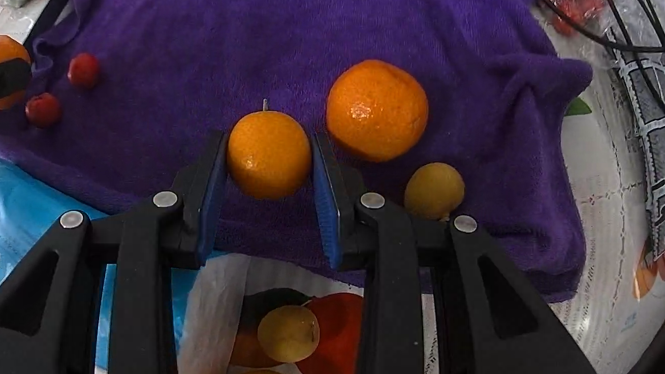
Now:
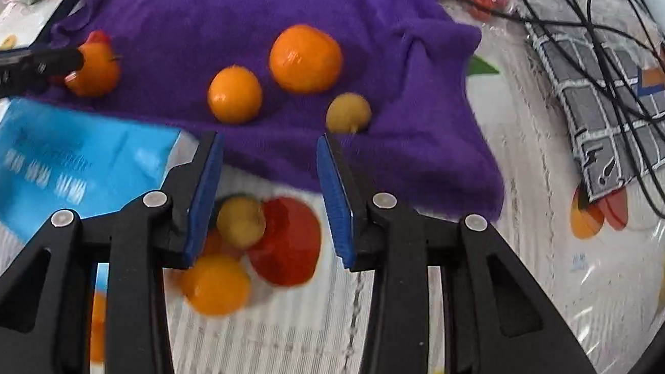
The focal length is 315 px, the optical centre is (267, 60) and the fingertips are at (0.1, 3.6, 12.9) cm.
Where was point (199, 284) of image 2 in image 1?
out of view
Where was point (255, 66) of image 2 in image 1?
[298, 106]
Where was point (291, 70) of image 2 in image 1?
[361, 131]
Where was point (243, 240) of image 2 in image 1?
[293, 357]
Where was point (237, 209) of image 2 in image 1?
[286, 329]
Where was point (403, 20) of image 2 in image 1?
[508, 54]
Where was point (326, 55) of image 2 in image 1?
[409, 109]
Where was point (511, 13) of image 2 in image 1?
[605, 35]
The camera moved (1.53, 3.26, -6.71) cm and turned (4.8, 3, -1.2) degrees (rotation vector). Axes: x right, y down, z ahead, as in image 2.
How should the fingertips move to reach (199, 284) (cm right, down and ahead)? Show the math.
Match in image 1: out of view, so can't triangulate
Depth by eye ≈ 11.6 cm
Right of the camera ≈ -3.1 cm
Down from the camera ≈ 10.3 cm
From the fingertips = (right, down, depth) - fingertips = (-3.1, 10.3, 11.6) - (0.1, 3.6, 12.9) = (-3.2, 6.7, -1.3) cm
Would the fingertips close on that exact spot? no
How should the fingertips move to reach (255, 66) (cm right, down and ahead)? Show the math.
Match in image 1: (298, 106)
Lens distortion: small
Without the rotation = (298, 106) rotated by (-4.8, -3, 1.2) degrees = (281, 134)
Parallax in y = 134 - 66 = 68 px
Pixels from centre = 134 - 60 = 74 px
Depth = (focal length * move down - pixels from centre * move ahead) / parallax = (315 * 3.26 - 74 * (-6.71)) / 68 = (1026.9 - (-496.54)) / 68 = 1523.44 / 68 = 22.4 cm
Right of the camera = (x - centre x) * depth / focal length = (255 - 267) * 22.4 / 315 = -0.9 cm
Down from the camera = (y - centre y) * depth / focal length = (66 - 60) * 22.4 / 315 = 0.4 cm
From the fingertips = (right, down, depth) - fingertips = (-0.9, 0.4, 22.4) - (0.1, 3.6, 12.9) = (-1.0, -3.2, 9.5) cm
Would the fingertips close on that exact spot? no
